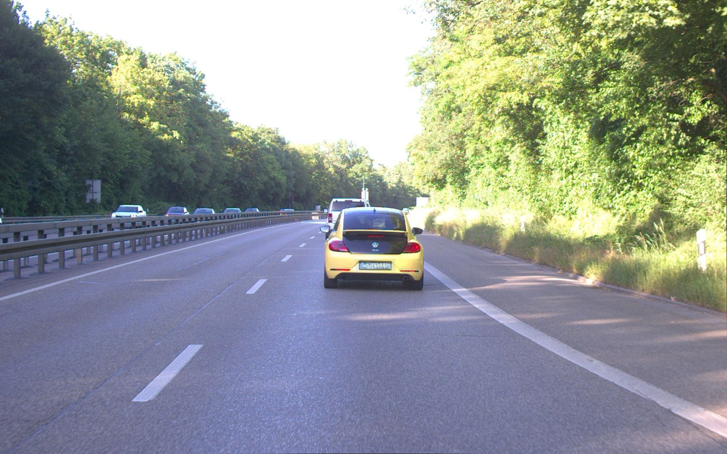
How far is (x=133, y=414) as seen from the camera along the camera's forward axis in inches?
369

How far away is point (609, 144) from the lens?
133 ft

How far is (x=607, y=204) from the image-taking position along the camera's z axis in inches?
1695

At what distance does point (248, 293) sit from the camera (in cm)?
2127

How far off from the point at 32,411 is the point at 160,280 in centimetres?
1407

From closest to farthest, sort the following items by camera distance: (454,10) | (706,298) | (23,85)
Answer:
(706,298) → (454,10) → (23,85)

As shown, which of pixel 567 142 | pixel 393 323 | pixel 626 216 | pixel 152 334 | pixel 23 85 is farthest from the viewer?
pixel 23 85

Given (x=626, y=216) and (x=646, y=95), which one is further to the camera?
(x=626, y=216)

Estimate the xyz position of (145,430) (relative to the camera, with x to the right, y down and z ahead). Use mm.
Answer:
(-1456, 1397, 8755)

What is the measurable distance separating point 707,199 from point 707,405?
23.8m

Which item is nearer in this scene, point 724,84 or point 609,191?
point 724,84

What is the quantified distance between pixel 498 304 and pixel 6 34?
64164 mm

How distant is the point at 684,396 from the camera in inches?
417

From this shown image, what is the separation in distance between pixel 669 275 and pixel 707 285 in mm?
2498

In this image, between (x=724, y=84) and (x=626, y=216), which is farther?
(x=626, y=216)

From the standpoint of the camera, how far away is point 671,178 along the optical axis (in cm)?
3675

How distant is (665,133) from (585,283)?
9011mm

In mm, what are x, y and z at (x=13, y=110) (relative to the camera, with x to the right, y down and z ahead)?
(-20751, -6635, 77458)

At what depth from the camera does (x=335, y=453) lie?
790 centimetres

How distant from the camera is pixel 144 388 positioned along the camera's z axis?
10568 millimetres

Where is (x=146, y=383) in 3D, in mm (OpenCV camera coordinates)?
(-1801, 1342, 10905)

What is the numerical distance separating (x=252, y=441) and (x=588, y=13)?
1440 cm

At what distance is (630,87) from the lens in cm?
3422
